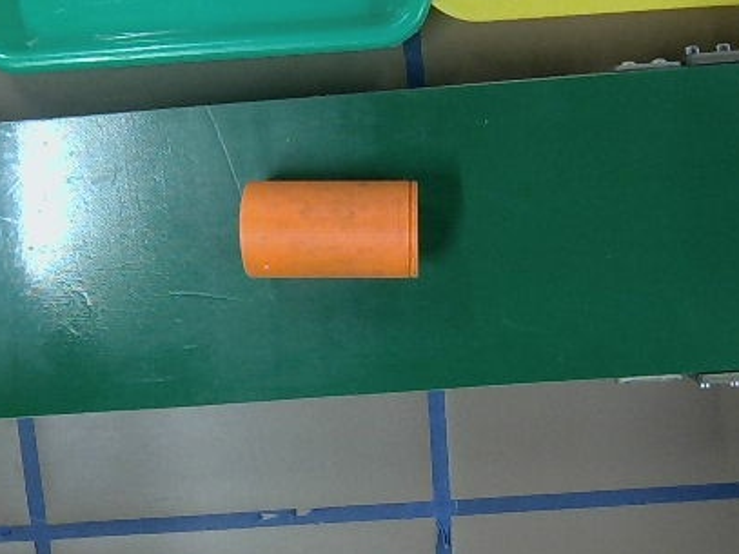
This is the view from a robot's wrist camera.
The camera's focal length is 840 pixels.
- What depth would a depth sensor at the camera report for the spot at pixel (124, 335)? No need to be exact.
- about 17 inches
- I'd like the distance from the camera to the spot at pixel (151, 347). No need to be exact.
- about 17 inches
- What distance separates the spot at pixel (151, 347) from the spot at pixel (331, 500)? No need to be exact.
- about 6 inches
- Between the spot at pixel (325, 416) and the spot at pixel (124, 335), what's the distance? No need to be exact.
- about 5 inches
